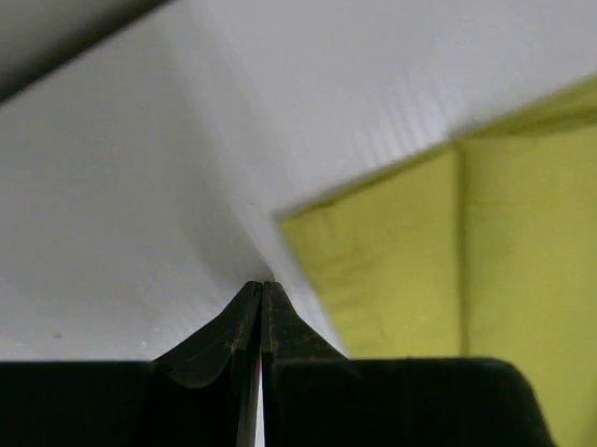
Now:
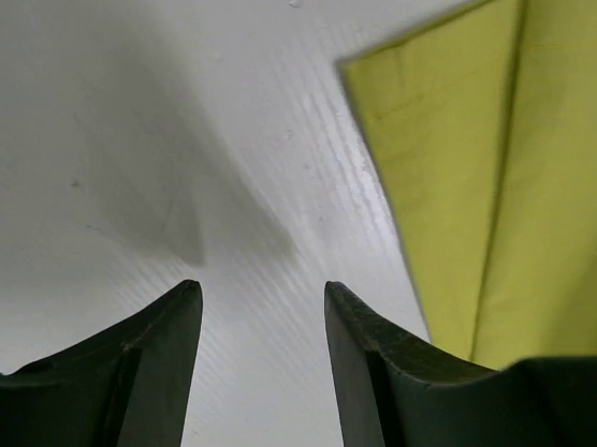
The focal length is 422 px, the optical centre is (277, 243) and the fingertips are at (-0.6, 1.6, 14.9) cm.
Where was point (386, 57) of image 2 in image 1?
[315, 216]
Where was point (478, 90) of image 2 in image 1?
[420, 244]
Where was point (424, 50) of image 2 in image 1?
[355, 209]
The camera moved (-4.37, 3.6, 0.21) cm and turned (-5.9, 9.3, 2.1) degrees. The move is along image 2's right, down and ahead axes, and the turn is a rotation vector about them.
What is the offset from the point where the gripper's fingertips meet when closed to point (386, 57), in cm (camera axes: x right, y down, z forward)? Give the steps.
In image 1: (315, 216)
Lens distortion: small
Without the rotation = (315, 216) rotated by (5.9, -9.3, -2.1) degrees = (245, 172)
Parallax in x = 245 − 386 = -141 px
Pixels from centre = 245 − 277 = -32 px
Depth = (focal length × move right − pixels from centre × move ahead) / parallax = (422 × (-4.37) − (-32) × 0.21) / (-141) = (-1844.14 − (-6.72)) / (-141) = -1837.42 / (-141) = 13.0 cm
Right of the camera = (x − centre x) × depth / focal length = (386 − 277) × 13.0 / 422 = 3.4 cm
Down from the camera = (y − centre y) × depth / focal length = (57 − 243) × 13.0 / 422 = -5.7 cm
From the fingertips = (right, down, depth) − fingertips = (3.4, -5.7, 13.0) − (-0.6, 1.6, 14.9) = (4.0, -7.3, -1.9) cm
Between the fingers? no
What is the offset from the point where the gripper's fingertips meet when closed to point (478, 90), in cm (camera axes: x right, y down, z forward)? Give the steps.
In image 1: (420, 244)
Lens distortion: small
Without the rotation = (420, 244) rotated by (5.9, -9.3, -2.1) degrees = (347, 197)
Parallax in x = 347 − 478 = -131 px
Pixels from centre = 347 − 277 = 70 px
Depth = (focal length × move right − pixels from centre × move ahead) / parallax = (422 × (-4.37) − 70 × 0.21) / (-131) = (-1844.14 − 14.7) / (-131) = -1858.84 / (-131) = 14.2 cm
Right of the camera = (x − centre x) × depth / focal length = (478 − 277) × 14.2 / 422 = 6.8 cm
Down from the camera = (y − centre y) × depth / focal length = (90 − 243) × 14.2 / 422 = -5.1 cm
From the fingertips = (right, down, depth) − fingertips = (6.8, -5.1, 14.2) − (-0.6, 1.6, 14.9) = (7.4, -6.7, -0.7) cm
Between the fingers? no
